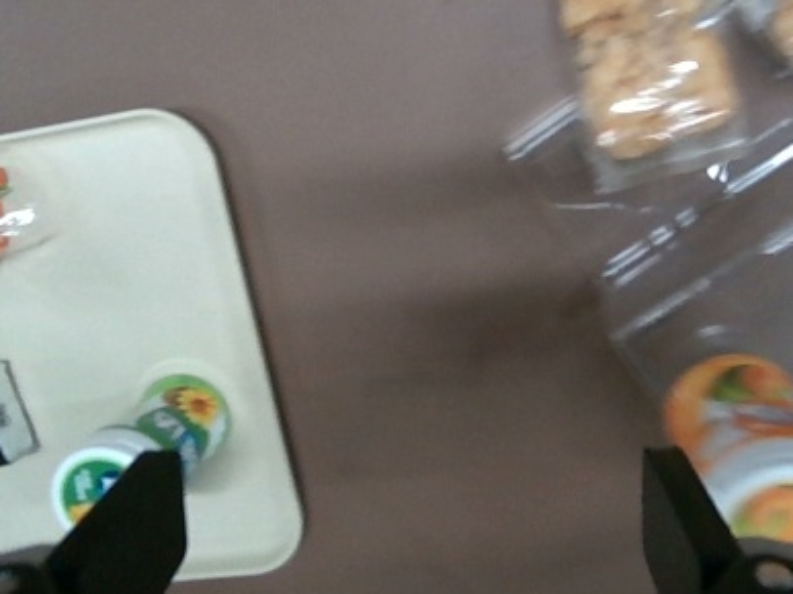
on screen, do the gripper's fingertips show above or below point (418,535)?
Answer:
above
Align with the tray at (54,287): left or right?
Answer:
left
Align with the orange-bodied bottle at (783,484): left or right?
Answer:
right
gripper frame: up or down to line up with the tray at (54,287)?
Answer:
down
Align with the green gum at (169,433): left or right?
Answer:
left
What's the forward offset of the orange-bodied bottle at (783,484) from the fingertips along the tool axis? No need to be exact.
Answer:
about 69 mm
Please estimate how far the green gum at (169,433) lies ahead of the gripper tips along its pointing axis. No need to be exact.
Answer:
about 226 mm
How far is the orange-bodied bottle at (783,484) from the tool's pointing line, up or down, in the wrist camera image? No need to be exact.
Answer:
43 mm down
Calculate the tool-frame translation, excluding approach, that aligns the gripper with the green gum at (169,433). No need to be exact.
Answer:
142 mm left, 100 mm down
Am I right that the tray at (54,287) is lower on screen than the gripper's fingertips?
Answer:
no
